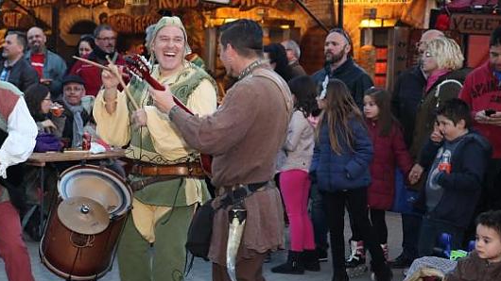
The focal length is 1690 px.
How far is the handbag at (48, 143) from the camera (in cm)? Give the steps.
Edge pixels: (35, 144), (63, 144)
True size: about 24.2 cm
Size in pixels = 63 - 35 = 28 px
Depth = focal length * true size / size in pixels = 1690 * 24.2 / 28 = 1460.6 cm
